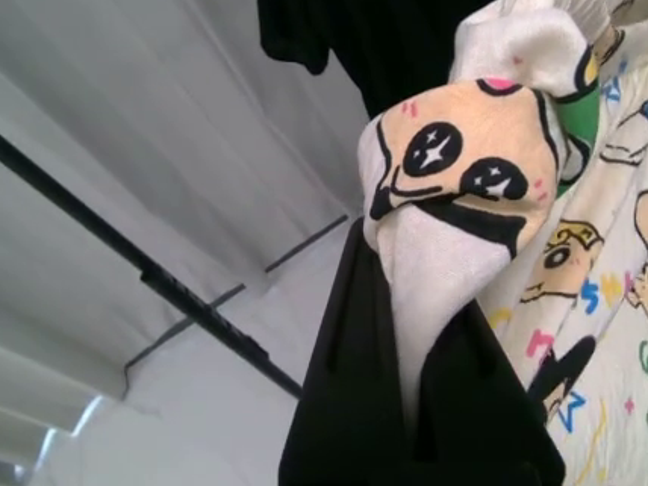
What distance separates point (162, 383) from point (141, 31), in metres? 1.03 meters
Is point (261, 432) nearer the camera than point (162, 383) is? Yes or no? yes
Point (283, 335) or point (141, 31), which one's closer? point (141, 31)
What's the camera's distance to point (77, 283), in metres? 1.46 meters
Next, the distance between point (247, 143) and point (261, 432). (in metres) 0.80 meters
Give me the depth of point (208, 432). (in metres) 1.38 meters
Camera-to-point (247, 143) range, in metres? 1.42 meters
